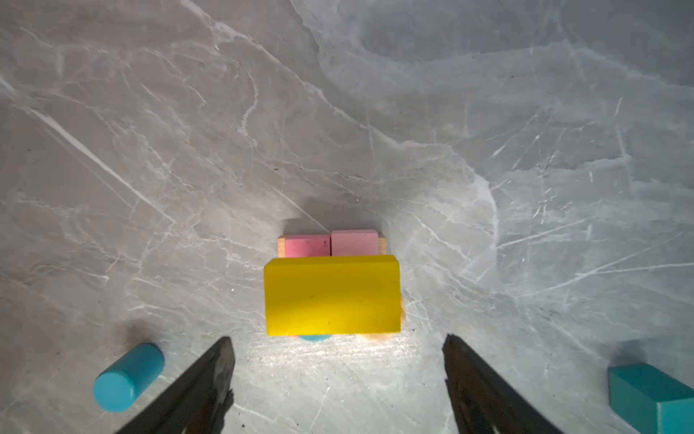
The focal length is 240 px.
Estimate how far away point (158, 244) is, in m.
0.19
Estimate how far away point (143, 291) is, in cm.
18.9
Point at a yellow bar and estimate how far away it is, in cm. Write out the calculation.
Location: (329, 294)
Edges: (265, 297), (400, 293)
Apparent size = √((400 - 265)² + (297 - 293)²) = 135 px
Physical size ≈ 5.9 cm
Depth = focal length · physical size / apparent size = 240 · 5.9 / 135 = 10.5 cm
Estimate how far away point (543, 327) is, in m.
0.18
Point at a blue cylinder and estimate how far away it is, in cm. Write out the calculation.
Location: (121, 383)
Edges: (114, 362), (143, 391)
Apparent size = √((143 - 114)² + (391 - 362)²) = 41 px
Physical size ≈ 2.7 cm
Depth = focal length · physical size / apparent size = 240 · 2.7 / 41 = 15.8 cm
